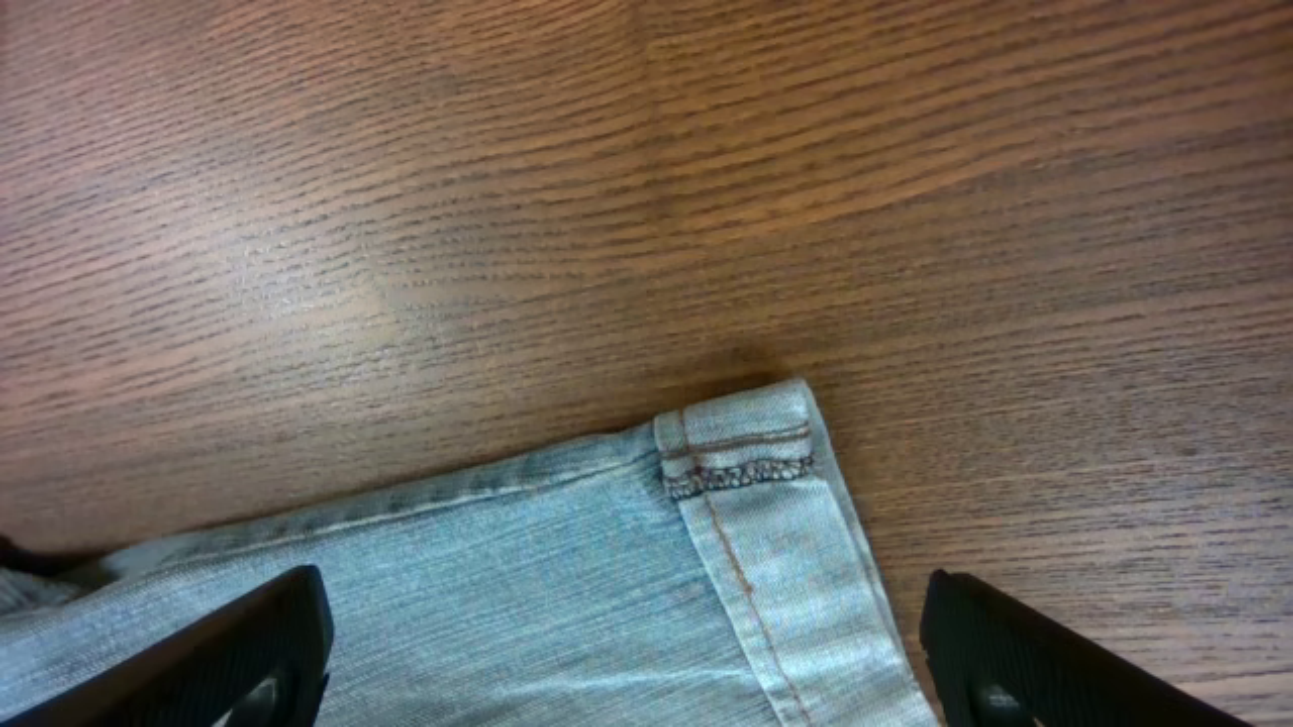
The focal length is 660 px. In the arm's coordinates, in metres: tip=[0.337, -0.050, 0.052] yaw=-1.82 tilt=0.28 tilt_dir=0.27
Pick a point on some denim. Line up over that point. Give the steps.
Denim: at (621, 578)
Going straight down, the gripper lands at: (676, 467)
Gap right in the image ≈ -0.014 m
Gap up in the image ≈ -0.034 m
Image right, in the arm's axes = (cos(yaw), sin(yaw)) = (cos(-1.82), sin(-1.82)) = (-0.247, -0.969)
Image up, in the arm's axes = (-sin(yaw), cos(yaw)) = (0.969, -0.247)
Move = gap right × image right + gap up × image up = -0.014 × (-0.247, -0.969) + (-0.034) × (0.969, -0.247) = (-0.029, 0.022) m
Target = tip + move = (0.337, -0.050) + (-0.029, 0.022) = (0.308, -0.028) m
Distance to move = √((-0.029)² + 0.022²) = 0.036 m
Lined up before moving (within 0.02 m)? 0.036 ≥ 0.02, so no
